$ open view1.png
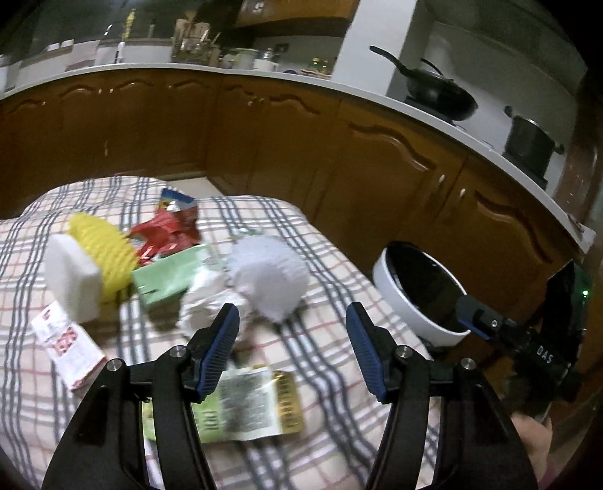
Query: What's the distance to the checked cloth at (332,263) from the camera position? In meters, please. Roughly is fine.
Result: I'd say 0.32 metres.
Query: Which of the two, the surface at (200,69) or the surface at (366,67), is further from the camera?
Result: The surface at (200,69) is the farther one.
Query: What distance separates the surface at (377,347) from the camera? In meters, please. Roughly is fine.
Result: Around 0.08 metres.
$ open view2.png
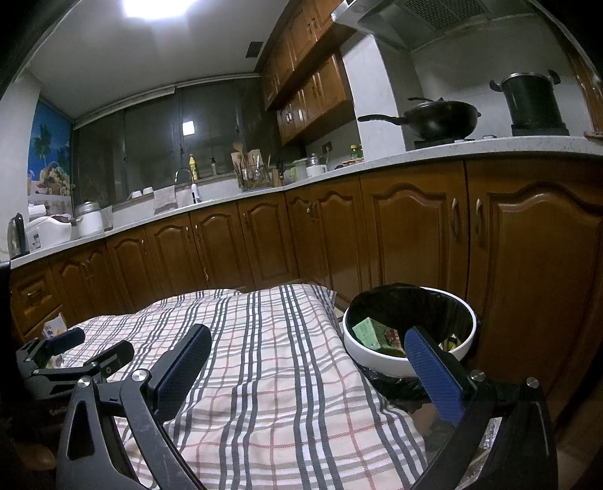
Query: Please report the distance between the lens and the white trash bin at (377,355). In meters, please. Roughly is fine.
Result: About 0.24 metres.
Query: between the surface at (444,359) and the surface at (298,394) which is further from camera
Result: That would be the surface at (298,394).
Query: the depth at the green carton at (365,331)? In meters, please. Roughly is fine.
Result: I'd estimate 0.29 metres.
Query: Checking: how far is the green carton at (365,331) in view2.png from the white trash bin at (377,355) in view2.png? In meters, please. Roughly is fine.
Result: Straight line: 0.05 metres.
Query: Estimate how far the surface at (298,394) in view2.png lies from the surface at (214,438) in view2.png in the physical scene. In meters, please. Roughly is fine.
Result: approx 0.11 metres
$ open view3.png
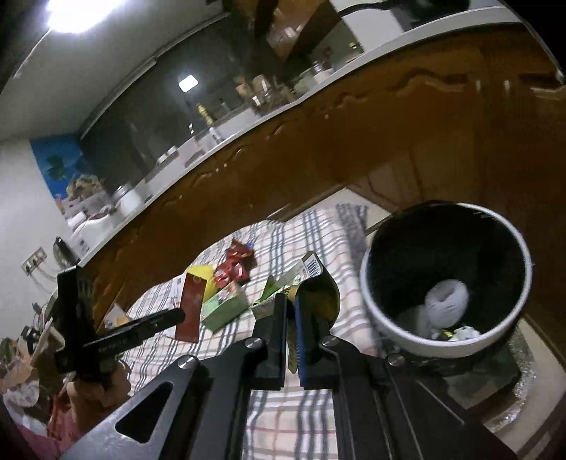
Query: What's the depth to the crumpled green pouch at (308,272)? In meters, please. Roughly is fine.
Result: It's roughly 0.14 metres from the lens.
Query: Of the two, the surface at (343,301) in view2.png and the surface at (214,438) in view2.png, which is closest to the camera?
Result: Closer: the surface at (214,438) in view2.png
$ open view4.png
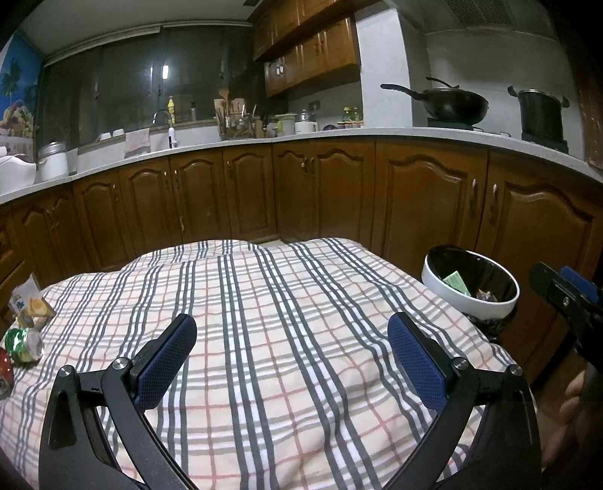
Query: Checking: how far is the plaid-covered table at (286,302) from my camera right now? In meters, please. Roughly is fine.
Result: It's about 0.34 metres away.
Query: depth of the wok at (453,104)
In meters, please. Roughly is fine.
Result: It's 0.65 metres away.
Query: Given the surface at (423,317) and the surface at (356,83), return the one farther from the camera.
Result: That's the surface at (356,83).
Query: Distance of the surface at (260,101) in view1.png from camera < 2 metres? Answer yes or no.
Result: yes
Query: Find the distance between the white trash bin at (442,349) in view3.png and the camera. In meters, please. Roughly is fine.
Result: 0.13 metres from the camera.
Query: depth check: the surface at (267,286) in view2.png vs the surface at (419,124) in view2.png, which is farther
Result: The surface at (267,286) in view2.png is further away.
